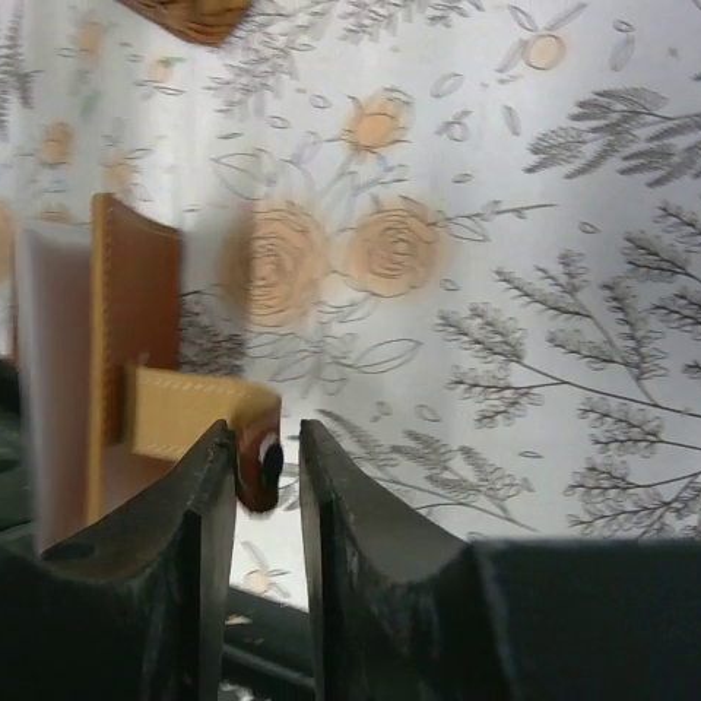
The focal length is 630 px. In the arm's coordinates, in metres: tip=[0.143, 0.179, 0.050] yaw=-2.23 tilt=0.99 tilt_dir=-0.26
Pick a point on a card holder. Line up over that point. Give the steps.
Card holder: pixel (120, 412)
Where the gripper would land: (267, 435)
Gap right in the picture ≈ -0.041 m
Gap up in the picture ≈ 0.005 m
Picture right, in the arm's axes = (cos(yaw), sin(yaw)) = (cos(-2.23), sin(-2.23)) = (-0.612, -0.790)
Picture up, in the arm's axes = (-sin(yaw), cos(yaw)) = (0.790, -0.612)
Move = gap right × picture right + gap up × picture up = -0.041 × (-0.612, -0.790) + 0.005 × (0.790, -0.612) = (0.029, 0.029) m
Goal = tip + move = (0.143, 0.179) + (0.029, 0.029) = (0.172, 0.208) m
Distance to move = √(0.029² + 0.029²) = 0.041 m
Lined up already (within 0.02 m)? 0.041 ≥ 0.02, so no
